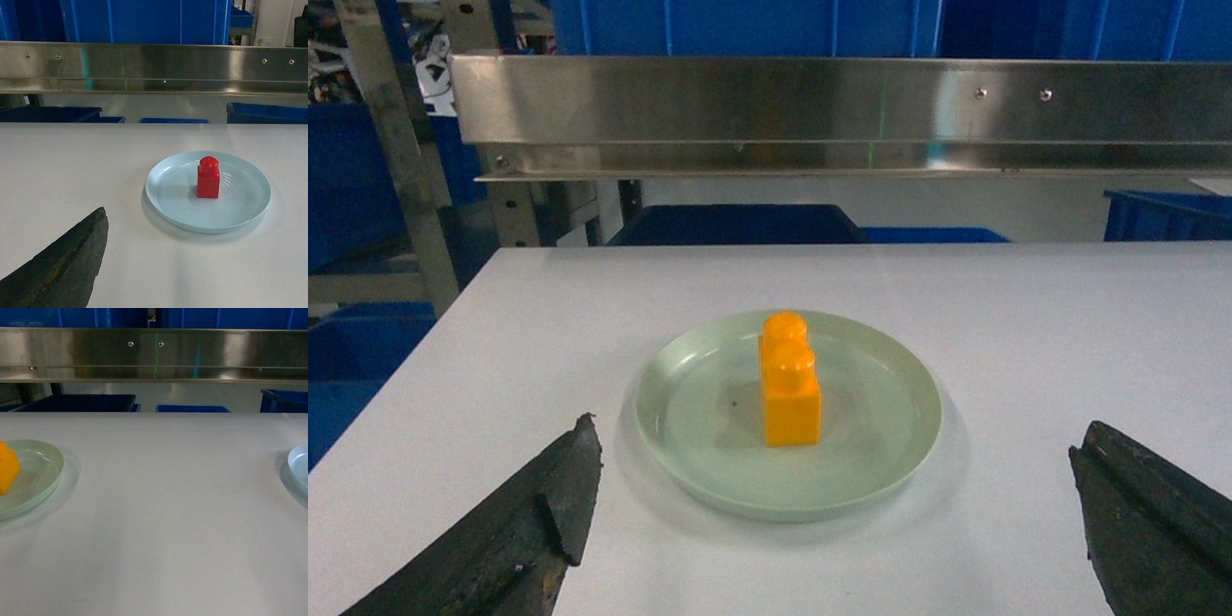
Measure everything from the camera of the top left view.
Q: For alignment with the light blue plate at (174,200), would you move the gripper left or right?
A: That's left.
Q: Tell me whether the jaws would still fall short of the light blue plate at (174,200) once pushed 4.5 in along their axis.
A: yes
